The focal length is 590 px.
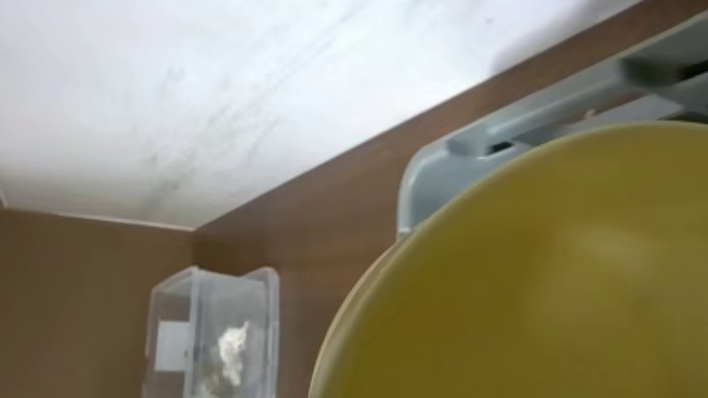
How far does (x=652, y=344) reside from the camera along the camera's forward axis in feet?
0.450

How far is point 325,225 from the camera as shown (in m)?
0.642

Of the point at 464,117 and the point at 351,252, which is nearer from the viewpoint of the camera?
the point at 464,117

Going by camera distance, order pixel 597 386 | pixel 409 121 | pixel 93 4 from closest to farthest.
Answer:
pixel 597 386
pixel 93 4
pixel 409 121

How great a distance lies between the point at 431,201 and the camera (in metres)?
0.310

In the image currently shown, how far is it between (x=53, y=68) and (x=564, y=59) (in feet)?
1.204

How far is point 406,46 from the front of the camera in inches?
15.38

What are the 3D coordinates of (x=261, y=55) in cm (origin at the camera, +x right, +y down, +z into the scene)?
(-6.5, -9.9, 41.1)

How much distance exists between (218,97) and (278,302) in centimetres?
32.7

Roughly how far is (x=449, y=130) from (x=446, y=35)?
0.328ft

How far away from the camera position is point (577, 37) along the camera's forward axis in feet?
1.185

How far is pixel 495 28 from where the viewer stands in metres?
0.366

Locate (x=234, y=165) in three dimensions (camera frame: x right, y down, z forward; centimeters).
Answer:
(-14.4, -4.0, 70.3)

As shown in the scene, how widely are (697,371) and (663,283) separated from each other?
22mm

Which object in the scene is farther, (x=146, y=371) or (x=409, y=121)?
(x=146, y=371)

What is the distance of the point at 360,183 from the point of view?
1.923 ft

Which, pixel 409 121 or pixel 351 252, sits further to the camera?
pixel 351 252

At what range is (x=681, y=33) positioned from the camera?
0.633 feet

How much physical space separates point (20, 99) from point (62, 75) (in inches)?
3.39

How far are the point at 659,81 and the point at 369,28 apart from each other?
7.56 inches

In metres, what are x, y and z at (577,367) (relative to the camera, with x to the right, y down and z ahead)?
(0.050, 0.038, 0.135)

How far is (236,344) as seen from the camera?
77.8cm

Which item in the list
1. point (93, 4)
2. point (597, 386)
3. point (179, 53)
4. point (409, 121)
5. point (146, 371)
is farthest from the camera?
point (146, 371)
